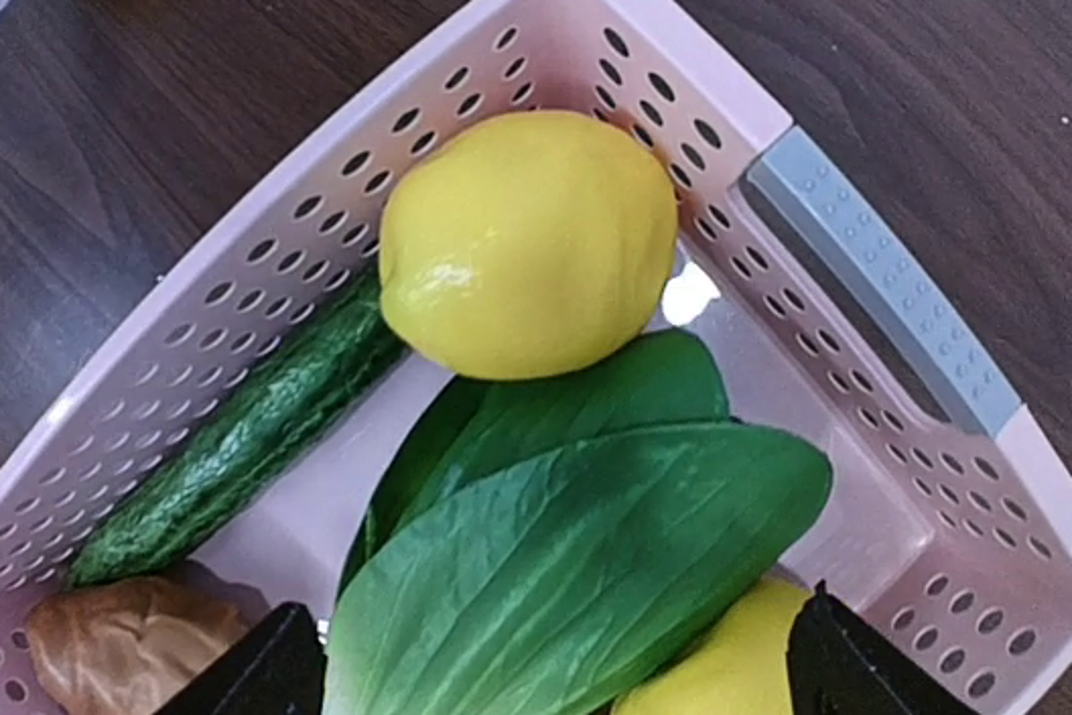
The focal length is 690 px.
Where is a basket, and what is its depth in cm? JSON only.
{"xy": [961, 539], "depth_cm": 17.4}
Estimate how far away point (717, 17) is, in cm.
22.1
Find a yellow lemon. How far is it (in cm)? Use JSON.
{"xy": [526, 240], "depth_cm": 14.5}
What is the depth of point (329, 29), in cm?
22.8
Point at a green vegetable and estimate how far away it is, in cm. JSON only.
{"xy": [559, 579], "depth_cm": 14.1}
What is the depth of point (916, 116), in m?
0.21
